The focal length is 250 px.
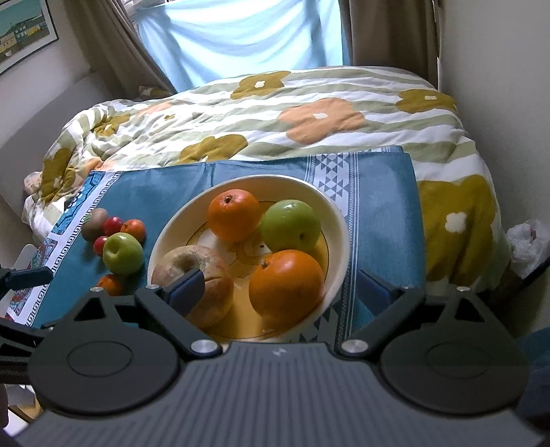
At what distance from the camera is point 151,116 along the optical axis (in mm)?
1097

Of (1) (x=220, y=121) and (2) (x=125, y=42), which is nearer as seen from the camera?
(1) (x=220, y=121)

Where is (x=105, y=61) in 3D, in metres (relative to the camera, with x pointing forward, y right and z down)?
(1.292, -1.241, -1.075)

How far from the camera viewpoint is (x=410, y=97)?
78.3cm

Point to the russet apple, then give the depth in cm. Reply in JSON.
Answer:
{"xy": [216, 293], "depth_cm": 18.3}

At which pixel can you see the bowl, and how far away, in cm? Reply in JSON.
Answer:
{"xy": [339, 227], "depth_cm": 22.6}

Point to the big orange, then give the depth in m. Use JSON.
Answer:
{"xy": [286, 283], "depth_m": 0.176}

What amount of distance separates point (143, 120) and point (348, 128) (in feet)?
3.233

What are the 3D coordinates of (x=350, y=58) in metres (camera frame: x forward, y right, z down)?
(1.214, 0.402, -0.852)

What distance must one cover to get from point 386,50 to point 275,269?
53.83 inches

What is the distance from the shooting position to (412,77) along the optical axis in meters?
0.929

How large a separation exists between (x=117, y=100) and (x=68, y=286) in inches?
60.72

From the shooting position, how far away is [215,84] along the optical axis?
3.972 ft

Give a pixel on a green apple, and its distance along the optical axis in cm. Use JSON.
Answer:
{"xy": [290, 225], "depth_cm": 21.6}

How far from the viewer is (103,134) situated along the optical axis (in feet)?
3.518

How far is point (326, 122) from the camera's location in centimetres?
76.2

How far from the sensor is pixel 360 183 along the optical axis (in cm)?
29.9

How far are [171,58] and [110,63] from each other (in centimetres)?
48.3

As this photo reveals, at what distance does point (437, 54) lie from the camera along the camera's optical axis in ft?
3.023

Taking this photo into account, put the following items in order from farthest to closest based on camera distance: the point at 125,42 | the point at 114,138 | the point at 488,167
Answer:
the point at 125,42 → the point at 114,138 → the point at 488,167

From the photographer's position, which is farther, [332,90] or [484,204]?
[332,90]
